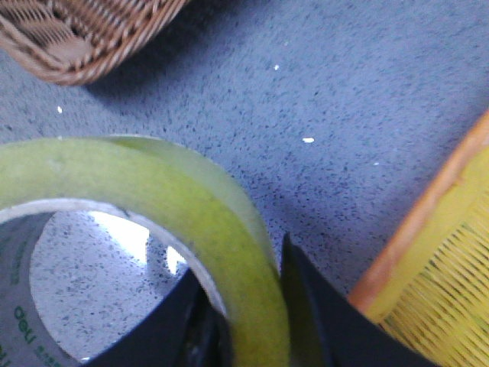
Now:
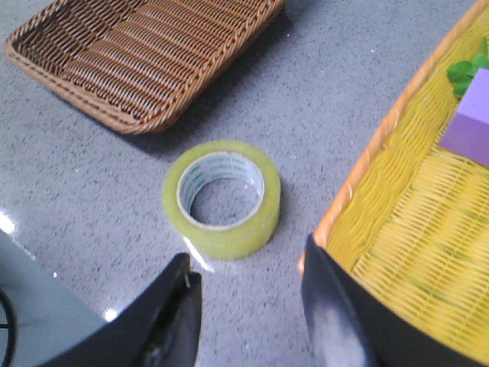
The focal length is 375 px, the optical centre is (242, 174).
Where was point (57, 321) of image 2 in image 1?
hidden
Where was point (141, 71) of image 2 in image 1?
out of view
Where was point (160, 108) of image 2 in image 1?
[107, 46]
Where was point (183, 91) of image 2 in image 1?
[150, 15]
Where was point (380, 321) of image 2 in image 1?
on the gripper
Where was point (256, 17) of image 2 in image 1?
out of view
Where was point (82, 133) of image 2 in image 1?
out of view
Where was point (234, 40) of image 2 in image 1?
out of view
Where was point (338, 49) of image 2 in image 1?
out of view
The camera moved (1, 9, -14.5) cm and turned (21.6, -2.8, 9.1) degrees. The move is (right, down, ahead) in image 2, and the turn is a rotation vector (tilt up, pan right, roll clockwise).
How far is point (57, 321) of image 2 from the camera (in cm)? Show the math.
Same point in image 1: hidden, so can't triangulate
Depth by eye ≈ 119.0 cm
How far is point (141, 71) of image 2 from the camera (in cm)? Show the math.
Same point in image 1: out of view, so can't triangulate
Depth by eye ≈ 47.5 cm
